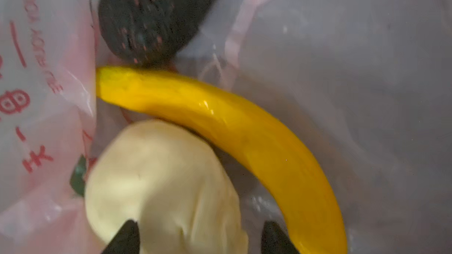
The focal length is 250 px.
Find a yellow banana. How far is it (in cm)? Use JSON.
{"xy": [166, 95], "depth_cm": 13.8}
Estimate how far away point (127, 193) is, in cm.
11.7
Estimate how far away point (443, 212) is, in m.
0.127
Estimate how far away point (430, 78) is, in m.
0.132
